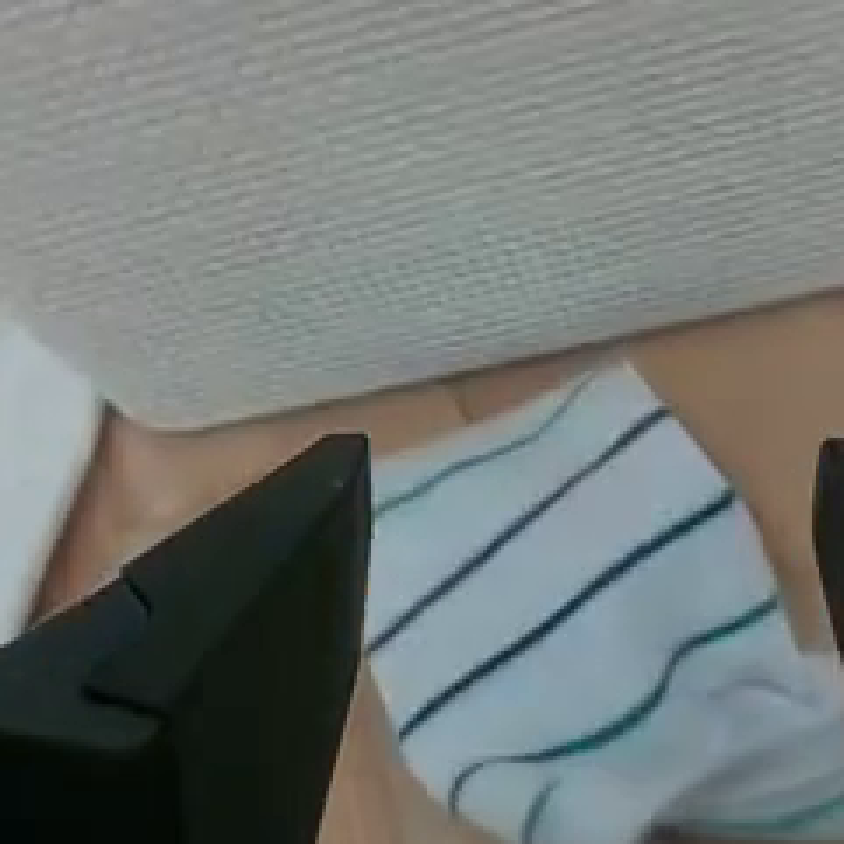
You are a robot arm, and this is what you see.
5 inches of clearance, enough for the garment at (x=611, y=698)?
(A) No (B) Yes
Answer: (B)
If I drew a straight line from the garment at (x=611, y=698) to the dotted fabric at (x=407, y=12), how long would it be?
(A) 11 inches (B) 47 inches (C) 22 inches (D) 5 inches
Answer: (D)
